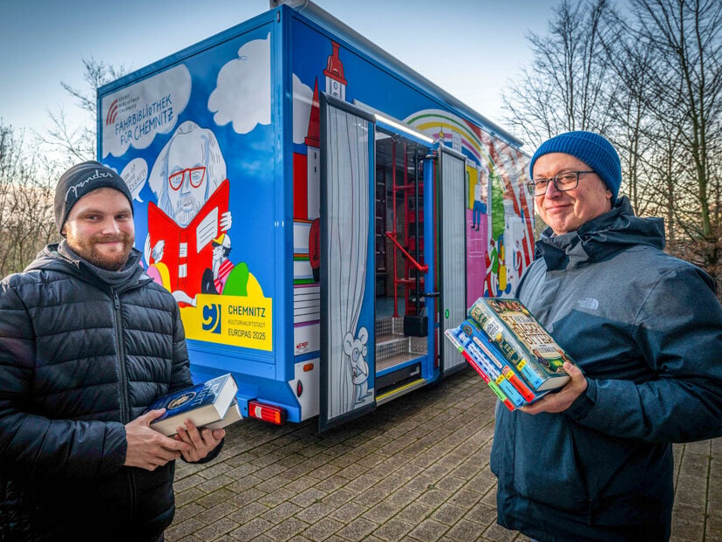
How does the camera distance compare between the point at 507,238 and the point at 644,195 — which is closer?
the point at 507,238

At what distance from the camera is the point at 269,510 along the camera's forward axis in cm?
284

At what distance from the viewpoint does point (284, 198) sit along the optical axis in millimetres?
3105

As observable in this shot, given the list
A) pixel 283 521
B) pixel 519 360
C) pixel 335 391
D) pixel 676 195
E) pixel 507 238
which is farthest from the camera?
pixel 676 195

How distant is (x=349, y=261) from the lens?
3477mm

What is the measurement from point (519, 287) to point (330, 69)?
2.36 meters

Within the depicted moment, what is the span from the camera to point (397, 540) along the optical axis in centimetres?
256

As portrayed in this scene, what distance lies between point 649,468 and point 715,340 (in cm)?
42

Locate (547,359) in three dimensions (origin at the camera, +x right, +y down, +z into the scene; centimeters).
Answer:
(47, 22, 121)

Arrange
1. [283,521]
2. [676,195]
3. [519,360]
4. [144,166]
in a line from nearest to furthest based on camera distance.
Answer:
[519,360] < [283,521] < [144,166] < [676,195]

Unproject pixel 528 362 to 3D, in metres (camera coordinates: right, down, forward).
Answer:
(0.42, 0.23, 1.18)

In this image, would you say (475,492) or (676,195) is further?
(676,195)

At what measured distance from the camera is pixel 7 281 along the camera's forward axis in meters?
1.26

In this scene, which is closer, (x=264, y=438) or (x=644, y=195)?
(x=264, y=438)

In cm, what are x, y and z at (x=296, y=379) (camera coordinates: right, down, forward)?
(-44, 73, 316)

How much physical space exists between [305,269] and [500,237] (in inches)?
159

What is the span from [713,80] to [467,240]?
10540 millimetres

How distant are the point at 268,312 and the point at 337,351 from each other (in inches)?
22.5

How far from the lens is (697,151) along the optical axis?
11.8 metres

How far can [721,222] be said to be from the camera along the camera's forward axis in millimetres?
11898

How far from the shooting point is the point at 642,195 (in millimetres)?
12581

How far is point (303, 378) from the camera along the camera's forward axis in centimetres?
321

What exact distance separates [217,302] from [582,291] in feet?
8.96
